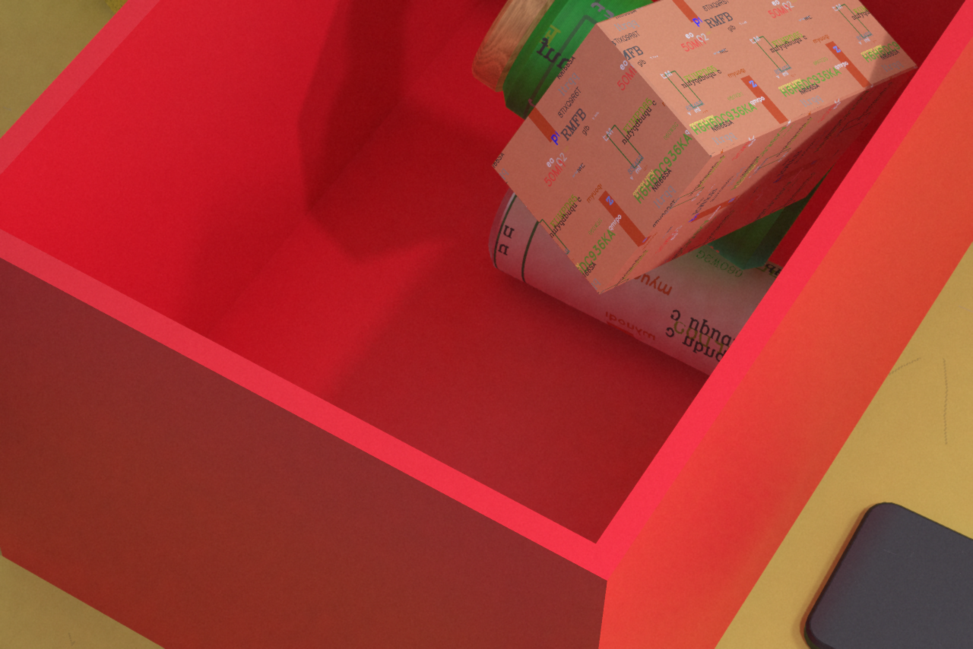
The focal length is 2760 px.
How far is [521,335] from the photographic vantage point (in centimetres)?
116.0

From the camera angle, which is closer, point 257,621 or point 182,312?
point 257,621

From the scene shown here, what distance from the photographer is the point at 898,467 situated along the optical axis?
1131mm

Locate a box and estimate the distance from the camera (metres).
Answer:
(695, 125), 0.925 metres

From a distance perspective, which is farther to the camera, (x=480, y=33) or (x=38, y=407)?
(x=480, y=33)

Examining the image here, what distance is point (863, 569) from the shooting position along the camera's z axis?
1093 mm

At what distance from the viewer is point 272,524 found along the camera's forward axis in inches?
37.04

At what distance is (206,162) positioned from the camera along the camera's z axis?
3.520 feet

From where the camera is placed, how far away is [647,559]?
882 mm

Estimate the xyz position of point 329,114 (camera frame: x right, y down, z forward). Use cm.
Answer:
(-6.6, -8.9, 116.4)

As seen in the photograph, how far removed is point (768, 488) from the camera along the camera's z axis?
1.022 meters

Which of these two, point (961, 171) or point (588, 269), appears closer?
point (588, 269)

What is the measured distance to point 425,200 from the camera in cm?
120.0

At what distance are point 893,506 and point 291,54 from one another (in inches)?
11.88

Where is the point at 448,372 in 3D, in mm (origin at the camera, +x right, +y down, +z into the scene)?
(-16, 20, 1148)

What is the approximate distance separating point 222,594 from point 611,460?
19.4cm

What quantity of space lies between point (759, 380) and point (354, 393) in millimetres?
270

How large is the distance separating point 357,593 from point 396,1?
0.325 metres
